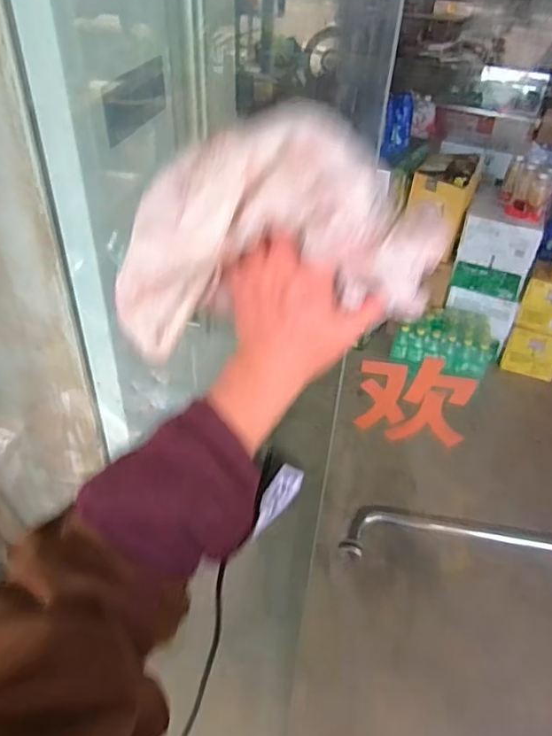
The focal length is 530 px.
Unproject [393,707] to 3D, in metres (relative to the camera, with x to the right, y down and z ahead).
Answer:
(0.277, 0.789, 1.343)

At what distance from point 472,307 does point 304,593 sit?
1313 mm

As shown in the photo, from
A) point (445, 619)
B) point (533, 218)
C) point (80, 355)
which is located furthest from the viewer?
point (533, 218)

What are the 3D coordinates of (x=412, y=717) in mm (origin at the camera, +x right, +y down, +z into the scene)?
(320, 814, 1346)

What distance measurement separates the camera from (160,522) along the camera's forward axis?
1.104 ft

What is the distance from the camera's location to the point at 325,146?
0.968ft

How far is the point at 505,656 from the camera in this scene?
1.49 meters

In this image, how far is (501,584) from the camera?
61.22 inches

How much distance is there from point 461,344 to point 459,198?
55.3 cm

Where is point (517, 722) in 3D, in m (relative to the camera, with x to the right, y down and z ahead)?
(0.595, 0.867, 1.419)

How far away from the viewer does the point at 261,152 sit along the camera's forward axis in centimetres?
28.2

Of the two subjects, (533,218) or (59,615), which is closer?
(59,615)

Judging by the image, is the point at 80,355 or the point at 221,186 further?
the point at 80,355

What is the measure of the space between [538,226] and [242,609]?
1.65 m

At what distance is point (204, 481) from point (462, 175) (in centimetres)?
193.2

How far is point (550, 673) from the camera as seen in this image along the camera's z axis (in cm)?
143.6

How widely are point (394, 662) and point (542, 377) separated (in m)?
1.29

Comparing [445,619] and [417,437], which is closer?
[445,619]

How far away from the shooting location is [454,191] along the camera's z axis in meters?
1.94

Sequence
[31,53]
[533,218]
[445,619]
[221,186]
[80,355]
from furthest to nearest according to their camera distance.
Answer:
1. [533,218]
2. [445,619]
3. [80,355]
4. [31,53]
5. [221,186]

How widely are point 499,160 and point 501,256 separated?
44.7cm

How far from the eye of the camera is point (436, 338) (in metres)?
2.10

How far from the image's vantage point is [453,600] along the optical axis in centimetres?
157.5
